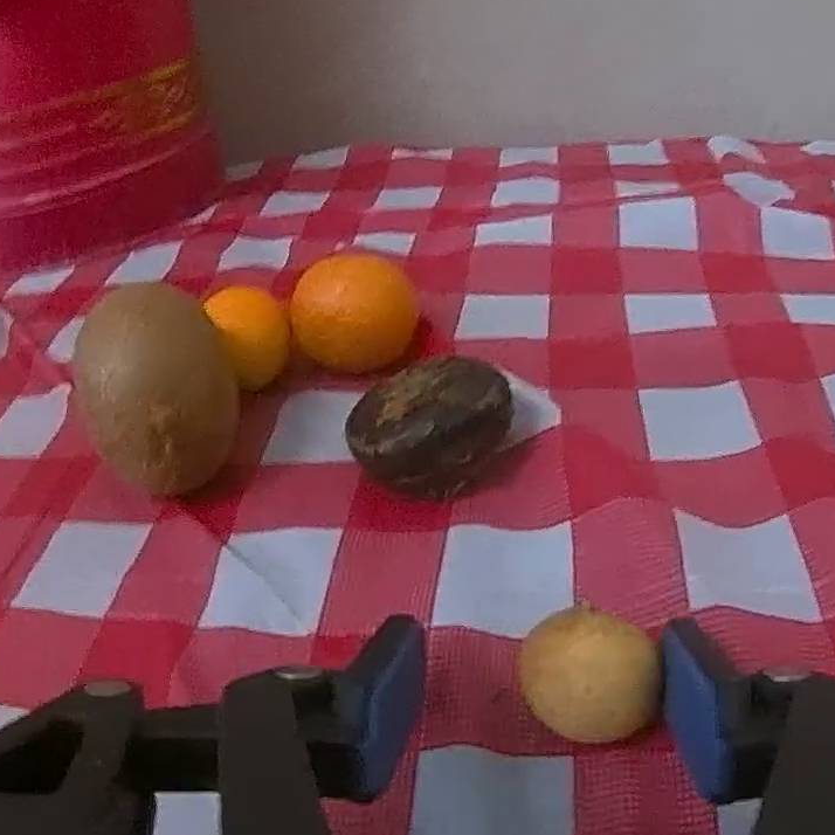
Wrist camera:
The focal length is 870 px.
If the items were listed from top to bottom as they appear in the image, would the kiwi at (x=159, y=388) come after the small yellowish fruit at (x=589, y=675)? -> no
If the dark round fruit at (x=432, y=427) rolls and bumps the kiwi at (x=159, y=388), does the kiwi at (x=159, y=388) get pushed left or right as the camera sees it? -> left
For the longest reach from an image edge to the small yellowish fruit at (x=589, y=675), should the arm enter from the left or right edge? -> left
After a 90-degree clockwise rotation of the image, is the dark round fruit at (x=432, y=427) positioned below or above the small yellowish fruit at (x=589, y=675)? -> above
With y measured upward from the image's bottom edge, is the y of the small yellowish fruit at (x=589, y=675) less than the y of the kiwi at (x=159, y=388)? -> yes
